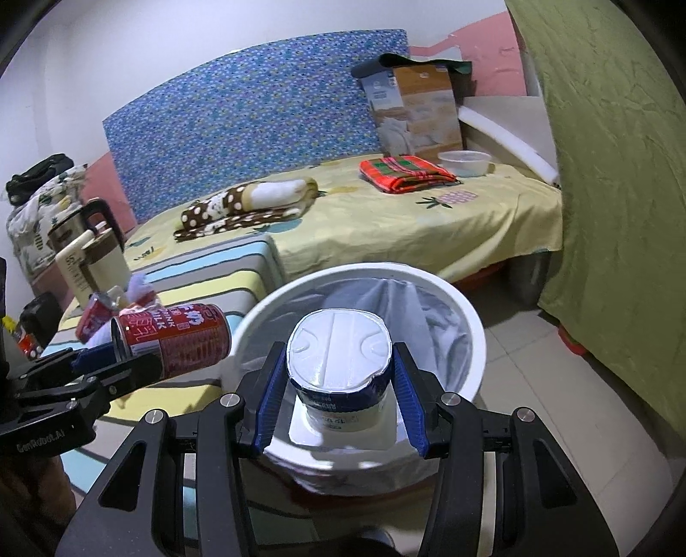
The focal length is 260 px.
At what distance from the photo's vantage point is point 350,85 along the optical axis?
1173 millimetres

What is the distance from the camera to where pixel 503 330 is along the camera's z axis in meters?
0.78

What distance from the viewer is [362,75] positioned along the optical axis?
1035 millimetres

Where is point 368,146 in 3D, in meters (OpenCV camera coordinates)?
(0.193, -0.808, 1.388)

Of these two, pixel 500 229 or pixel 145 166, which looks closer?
pixel 500 229

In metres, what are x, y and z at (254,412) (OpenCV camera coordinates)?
(-0.025, 0.040, 0.073)

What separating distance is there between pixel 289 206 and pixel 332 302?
532 millimetres

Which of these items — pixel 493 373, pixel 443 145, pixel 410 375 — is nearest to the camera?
pixel 410 375

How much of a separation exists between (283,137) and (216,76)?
1.903 ft

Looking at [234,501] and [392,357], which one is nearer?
[234,501]

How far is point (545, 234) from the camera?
1.934 ft

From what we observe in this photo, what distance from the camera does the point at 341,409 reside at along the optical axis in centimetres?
10.4

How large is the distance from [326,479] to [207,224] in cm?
87.6

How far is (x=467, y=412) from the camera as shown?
0.07 metres

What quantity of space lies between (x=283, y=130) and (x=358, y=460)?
1527mm

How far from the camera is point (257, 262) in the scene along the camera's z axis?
0.42 m

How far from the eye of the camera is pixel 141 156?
3.811 feet

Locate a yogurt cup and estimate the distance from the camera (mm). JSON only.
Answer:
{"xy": [340, 371], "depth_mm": 101}

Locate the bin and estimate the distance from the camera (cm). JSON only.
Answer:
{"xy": [472, 326], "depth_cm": 20.9}
